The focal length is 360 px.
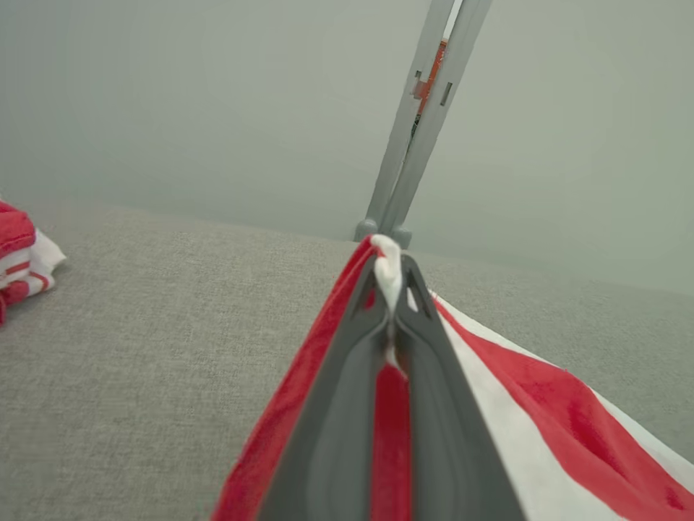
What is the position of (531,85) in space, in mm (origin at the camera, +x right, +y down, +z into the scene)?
(289, -275, 514)

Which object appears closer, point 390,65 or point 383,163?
point 390,65

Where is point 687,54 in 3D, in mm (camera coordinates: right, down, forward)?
(548, -332, 485)

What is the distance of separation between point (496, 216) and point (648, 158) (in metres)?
0.301

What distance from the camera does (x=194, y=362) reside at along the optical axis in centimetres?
20.0

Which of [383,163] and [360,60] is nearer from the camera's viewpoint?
[360,60]

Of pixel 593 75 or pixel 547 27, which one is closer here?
pixel 547 27

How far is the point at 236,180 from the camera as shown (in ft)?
1.935

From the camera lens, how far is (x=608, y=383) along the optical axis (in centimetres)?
25.5

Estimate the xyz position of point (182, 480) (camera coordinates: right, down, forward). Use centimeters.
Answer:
(-6.9, 9.3, 15.5)

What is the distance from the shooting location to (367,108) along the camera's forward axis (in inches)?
20.74

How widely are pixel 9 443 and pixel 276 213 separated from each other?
504 mm

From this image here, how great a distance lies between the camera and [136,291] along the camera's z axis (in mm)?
233

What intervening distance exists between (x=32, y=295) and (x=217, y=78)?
0.393 m

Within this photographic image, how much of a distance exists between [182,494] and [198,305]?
0.111 m

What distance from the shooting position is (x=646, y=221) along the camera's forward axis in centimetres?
68.1

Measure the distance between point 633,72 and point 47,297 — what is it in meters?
0.767

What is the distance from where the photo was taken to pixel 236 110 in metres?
0.521

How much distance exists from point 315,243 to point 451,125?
14.22 inches

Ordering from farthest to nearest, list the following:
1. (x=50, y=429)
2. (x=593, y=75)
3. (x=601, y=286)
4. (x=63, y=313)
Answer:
(x=593, y=75) > (x=601, y=286) > (x=63, y=313) > (x=50, y=429)

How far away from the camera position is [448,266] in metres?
0.350

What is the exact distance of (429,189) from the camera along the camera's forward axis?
24.39 inches

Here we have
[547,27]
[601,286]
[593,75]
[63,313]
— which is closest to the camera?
[63,313]
